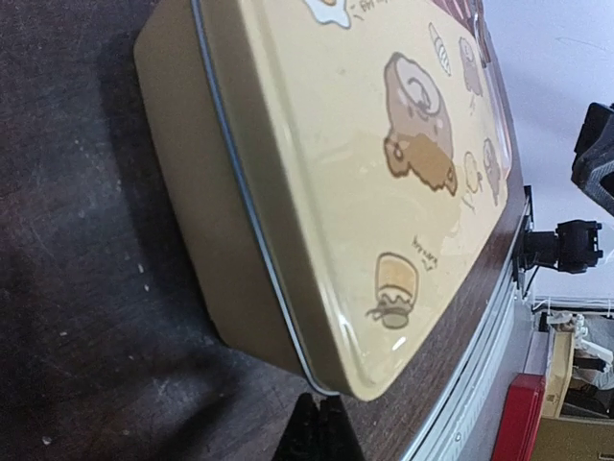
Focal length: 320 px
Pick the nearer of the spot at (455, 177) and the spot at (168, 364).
spot at (168, 364)
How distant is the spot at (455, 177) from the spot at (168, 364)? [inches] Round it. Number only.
5
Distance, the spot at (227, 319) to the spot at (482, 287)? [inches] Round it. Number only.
12
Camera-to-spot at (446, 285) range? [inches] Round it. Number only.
4
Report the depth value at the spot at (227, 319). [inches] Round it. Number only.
3
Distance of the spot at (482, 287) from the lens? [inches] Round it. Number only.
12
